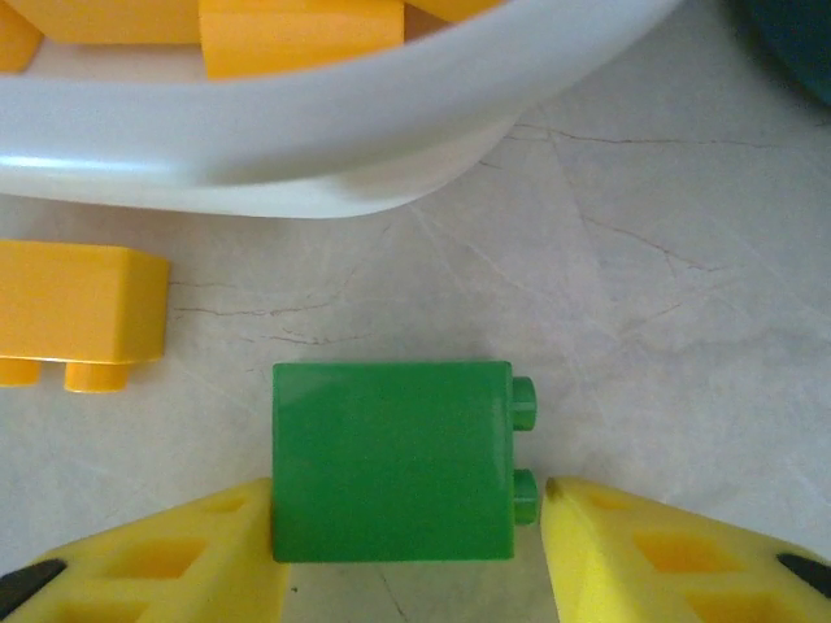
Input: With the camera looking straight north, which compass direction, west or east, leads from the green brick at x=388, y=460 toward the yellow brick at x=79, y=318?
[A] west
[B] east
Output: A
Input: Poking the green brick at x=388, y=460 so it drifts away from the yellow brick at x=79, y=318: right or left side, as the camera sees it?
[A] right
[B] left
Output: B
